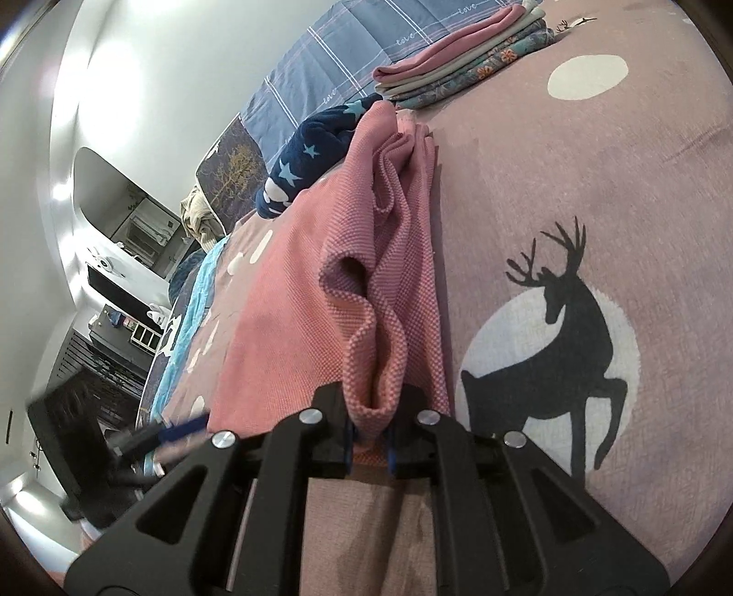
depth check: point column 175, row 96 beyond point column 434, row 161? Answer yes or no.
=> Yes.
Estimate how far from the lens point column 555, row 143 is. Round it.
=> 11 cm.
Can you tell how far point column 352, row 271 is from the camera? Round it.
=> 11 cm.
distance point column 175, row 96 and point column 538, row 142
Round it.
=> 182 cm.
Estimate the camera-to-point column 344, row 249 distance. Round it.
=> 10 cm.
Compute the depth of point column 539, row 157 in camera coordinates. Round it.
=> 11 cm.
